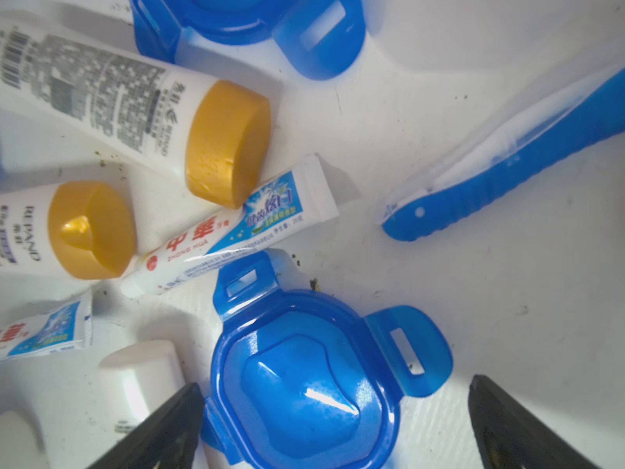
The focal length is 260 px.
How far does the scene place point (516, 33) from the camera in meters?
0.09

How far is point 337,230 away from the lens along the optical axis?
110 mm

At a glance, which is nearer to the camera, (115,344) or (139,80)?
(139,80)

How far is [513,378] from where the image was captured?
0.10 m

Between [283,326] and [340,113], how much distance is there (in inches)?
3.32

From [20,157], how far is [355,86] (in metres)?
0.18

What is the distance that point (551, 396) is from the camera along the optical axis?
9.5 centimetres

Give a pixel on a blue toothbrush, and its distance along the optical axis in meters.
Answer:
[534,163], 0.082 meters

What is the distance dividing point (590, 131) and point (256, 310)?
128mm

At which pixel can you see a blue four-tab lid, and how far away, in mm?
[301, 382], 109 mm

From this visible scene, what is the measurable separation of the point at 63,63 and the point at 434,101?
14.2 cm

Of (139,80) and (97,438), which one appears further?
(97,438)

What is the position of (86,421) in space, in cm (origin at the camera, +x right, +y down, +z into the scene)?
(-13.3, 10.3, 15.4)

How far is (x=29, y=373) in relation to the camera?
16.2cm

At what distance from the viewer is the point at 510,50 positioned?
8.9 centimetres

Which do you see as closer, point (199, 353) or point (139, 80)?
point (139, 80)

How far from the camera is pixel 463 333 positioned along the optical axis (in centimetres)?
10.1

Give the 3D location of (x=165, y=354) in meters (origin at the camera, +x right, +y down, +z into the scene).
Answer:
(-0.072, 0.056, 0.130)

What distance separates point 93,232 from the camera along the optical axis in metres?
0.12
